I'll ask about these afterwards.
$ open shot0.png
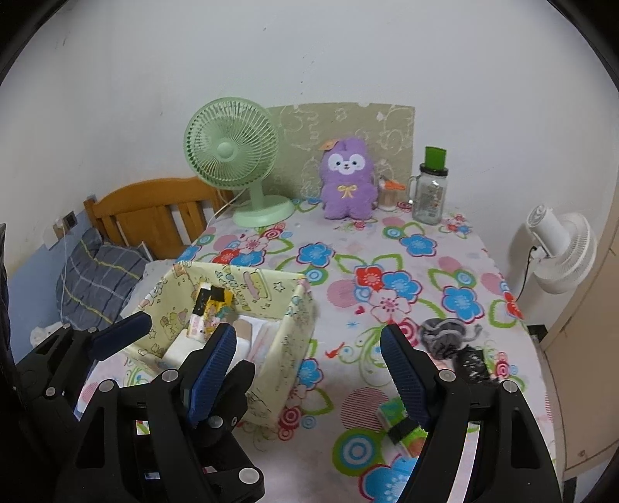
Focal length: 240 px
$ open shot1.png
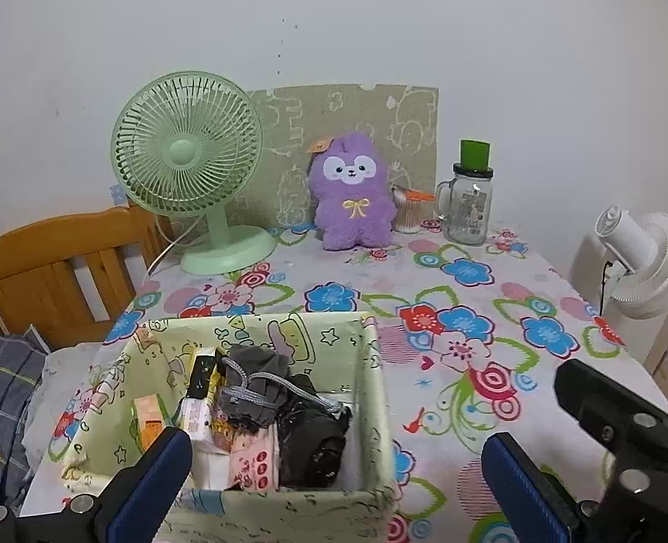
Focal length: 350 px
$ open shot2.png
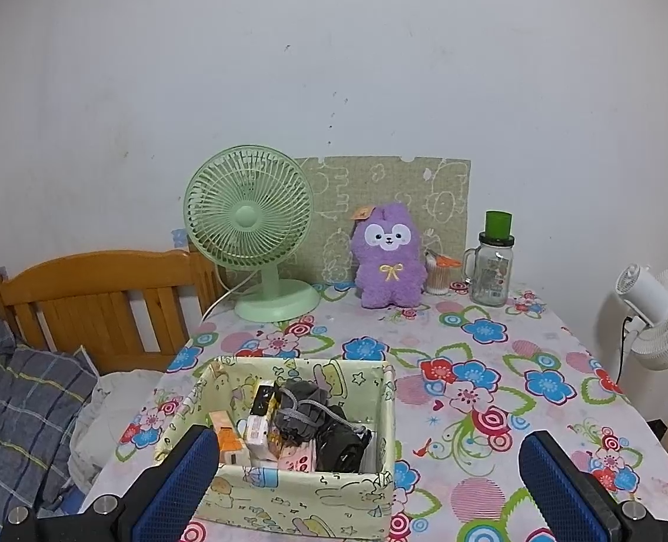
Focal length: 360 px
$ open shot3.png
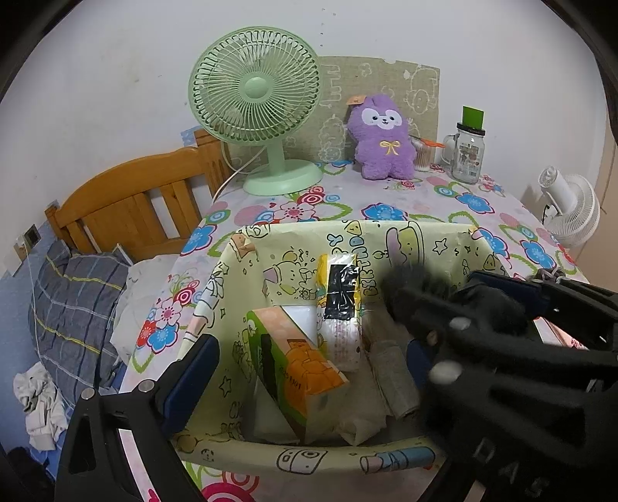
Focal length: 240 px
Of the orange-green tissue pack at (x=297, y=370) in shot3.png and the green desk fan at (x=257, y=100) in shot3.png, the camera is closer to the orange-green tissue pack.
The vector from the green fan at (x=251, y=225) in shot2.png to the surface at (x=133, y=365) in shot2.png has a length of 65 centimetres.
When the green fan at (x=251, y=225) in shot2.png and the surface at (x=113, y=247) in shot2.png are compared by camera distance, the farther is the surface at (x=113, y=247) in shot2.png.
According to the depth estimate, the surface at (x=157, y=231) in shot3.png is 66 centimetres from the camera.
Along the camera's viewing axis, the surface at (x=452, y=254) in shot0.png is 43 centimetres out.
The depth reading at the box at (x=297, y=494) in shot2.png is 23 centimetres.
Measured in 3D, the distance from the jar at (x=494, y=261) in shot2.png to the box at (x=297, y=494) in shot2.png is 57 centimetres.
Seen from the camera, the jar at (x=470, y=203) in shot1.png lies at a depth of 57 centimetres.
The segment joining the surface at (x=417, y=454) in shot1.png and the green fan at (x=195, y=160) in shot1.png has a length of 43 centimetres.
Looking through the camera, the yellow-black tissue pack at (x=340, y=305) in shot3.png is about 14 centimetres away.
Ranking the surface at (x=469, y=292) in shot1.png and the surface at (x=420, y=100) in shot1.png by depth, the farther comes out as the surface at (x=420, y=100) in shot1.png.
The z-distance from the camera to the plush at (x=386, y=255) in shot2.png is 69 centimetres.
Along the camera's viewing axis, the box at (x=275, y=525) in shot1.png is 14 centimetres out.
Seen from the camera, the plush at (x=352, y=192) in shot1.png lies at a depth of 58 centimetres.
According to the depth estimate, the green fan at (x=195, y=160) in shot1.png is 43 centimetres from the camera.
